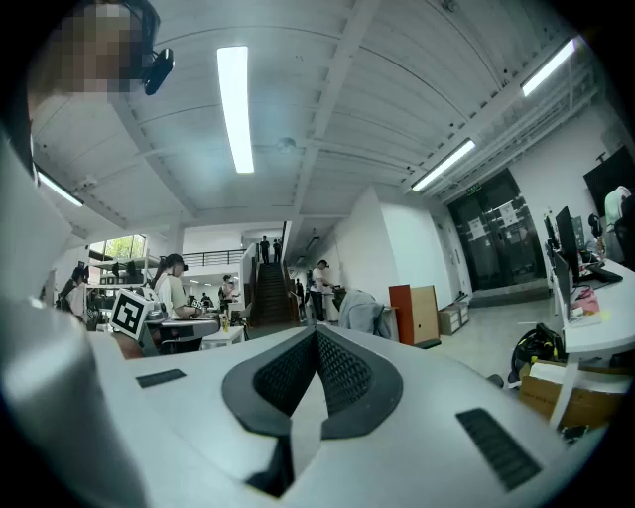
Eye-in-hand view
From the viewpoint of this photo, point <407, 169> is 7.6 ft away.
From the viewpoint of this photo, the garment at <363, 314> is 1.6 ft away.
From the viewpoint of this photo, point <224, 211> is 9.0 ft away.
From the viewpoint of this photo, point <425, 213> is 9.3 ft away.
From the viewpoint of this photo, point <379, 173> is 7.9 ft away.
From the viewpoint of this photo, point <203, 165> is 5.4 ft away.
Point <203, 165> and the garment at <363, 314> sit about 8.3 ft from each other.
Between point <411, 216> and point <379, 173>, the distance is 3.5 ft.
